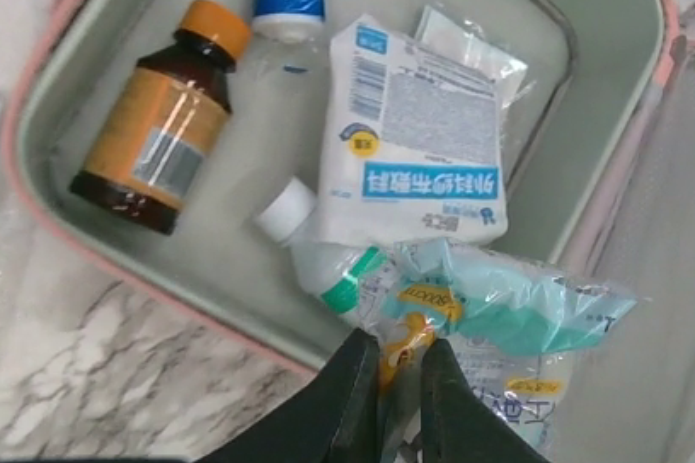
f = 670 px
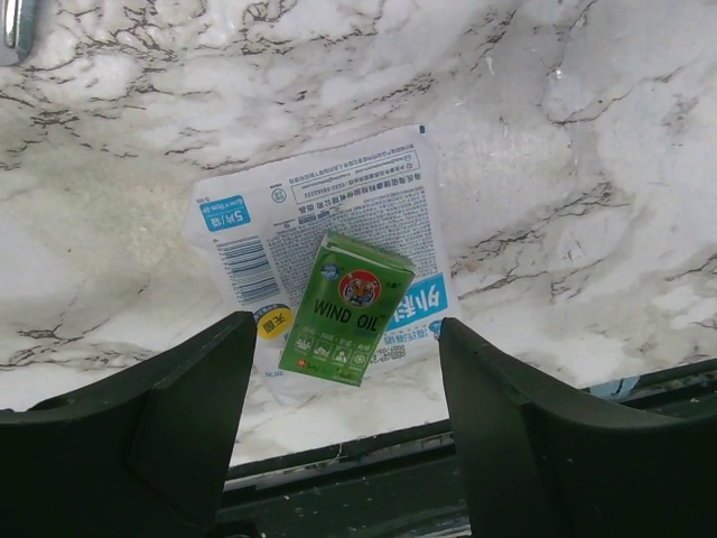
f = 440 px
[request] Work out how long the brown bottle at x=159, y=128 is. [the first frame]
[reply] 0.100 m
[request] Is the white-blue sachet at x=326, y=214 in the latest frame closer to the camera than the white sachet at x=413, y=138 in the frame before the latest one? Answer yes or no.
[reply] yes
